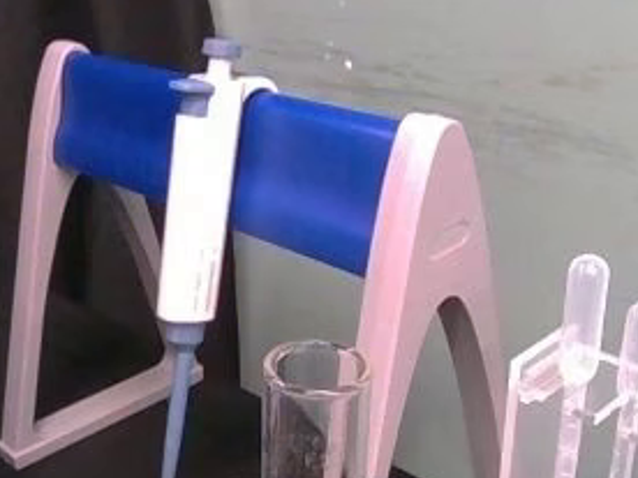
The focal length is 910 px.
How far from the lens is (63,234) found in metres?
0.972

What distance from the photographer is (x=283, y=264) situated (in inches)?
41.41

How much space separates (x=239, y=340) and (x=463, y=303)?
76.5 cm

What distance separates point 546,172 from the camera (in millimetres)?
805

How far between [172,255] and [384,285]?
0.370 ft

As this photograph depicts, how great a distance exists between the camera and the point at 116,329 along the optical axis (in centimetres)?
78.0

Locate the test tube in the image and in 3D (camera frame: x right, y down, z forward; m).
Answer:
(308,476), at (-0.002, 0.037, 0.143)

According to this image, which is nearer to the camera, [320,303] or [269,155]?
[269,155]

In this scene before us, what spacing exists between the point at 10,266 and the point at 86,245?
0.406 feet

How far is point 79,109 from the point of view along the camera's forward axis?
0.539m

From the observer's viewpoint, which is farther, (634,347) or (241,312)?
(241,312)

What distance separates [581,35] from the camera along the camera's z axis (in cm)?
74.5

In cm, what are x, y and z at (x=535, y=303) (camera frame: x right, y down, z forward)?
(19.7, 5.9, 85.7)

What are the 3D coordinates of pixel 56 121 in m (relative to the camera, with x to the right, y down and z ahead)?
(-0.163, -0.073, 0.552)

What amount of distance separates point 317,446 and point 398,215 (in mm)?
240

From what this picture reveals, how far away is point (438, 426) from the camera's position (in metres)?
0.980

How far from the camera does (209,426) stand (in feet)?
2.154

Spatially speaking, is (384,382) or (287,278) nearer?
(384,382)
